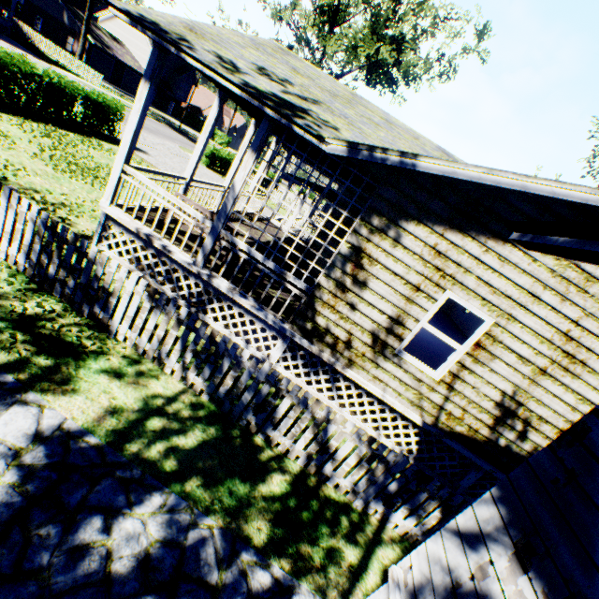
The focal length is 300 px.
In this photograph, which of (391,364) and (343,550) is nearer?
(343,550)

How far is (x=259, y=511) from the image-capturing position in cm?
402

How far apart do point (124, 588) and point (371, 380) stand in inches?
192

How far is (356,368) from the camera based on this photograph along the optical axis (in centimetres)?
639

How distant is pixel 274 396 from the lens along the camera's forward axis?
4691 mm

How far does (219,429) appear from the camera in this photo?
4.75 metres

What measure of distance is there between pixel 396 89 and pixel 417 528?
32.4 m

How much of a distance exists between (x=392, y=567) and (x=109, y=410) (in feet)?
12.8

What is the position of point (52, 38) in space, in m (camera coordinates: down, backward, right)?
(-33.32, -38.28, -31.52)

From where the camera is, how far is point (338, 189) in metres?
35.6

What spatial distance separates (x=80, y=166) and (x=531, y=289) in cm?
1395

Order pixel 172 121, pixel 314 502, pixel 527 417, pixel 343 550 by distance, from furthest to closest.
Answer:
pixel 172 121, pixel 527 417, pixel 314 502, pixel 343 550

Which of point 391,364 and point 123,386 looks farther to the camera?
point 391,364

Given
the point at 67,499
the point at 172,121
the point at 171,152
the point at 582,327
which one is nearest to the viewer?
the point at 67,499

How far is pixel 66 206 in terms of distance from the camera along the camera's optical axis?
26.0 ft

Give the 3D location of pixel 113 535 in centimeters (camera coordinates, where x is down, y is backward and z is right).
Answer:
(239, -302, -188)

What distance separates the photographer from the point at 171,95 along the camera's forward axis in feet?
171

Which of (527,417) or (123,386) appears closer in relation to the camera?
(123,386)

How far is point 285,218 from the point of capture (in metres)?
5.95

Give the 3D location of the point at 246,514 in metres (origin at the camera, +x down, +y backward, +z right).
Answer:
(2.80, -3.90, -0.69)

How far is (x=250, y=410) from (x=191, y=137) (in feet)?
156

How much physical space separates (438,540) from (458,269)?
13.5 feet

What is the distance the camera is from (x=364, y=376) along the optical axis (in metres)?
6.39
